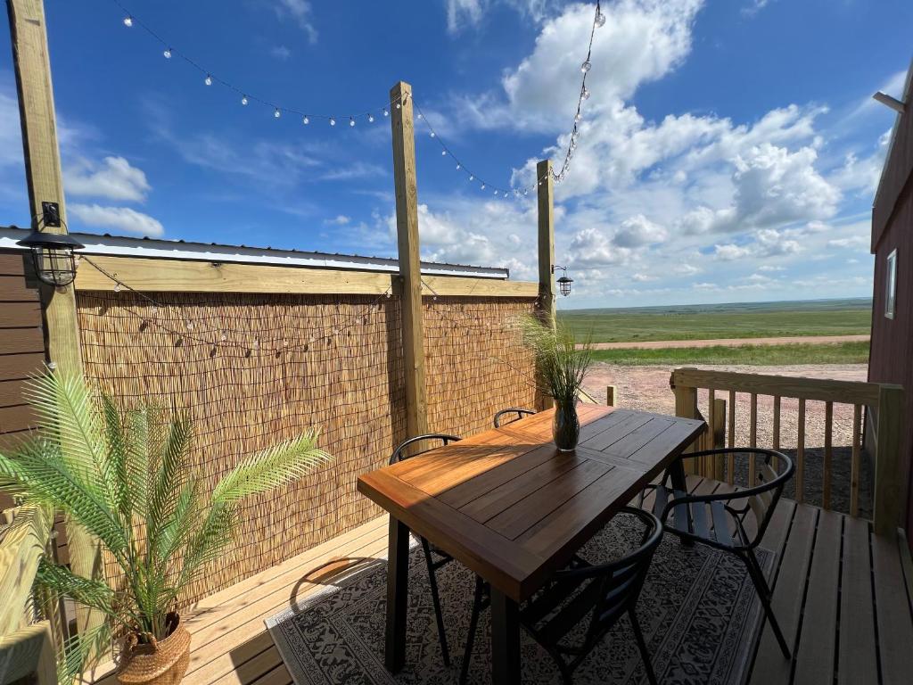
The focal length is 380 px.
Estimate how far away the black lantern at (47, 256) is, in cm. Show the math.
Endpoints: (18, 245), (82, 245)
True span ≈ 24.5 cm
Span in the image = 82 - 18 = 64 px
Distance = focal length × true span / span in the image = 380 × 24.5 / 64 = 145.5 cm
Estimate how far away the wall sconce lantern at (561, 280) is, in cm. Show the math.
Endpoints: (560, 265), (568, 296)
True span ≈ 33.2 cm
Span in the image = √((568 - 560)² + (296 - 265)²) = 32 px
Distance = focal length × true span / span in the image = 380 × 33.2 / 32 = 394.3 cm
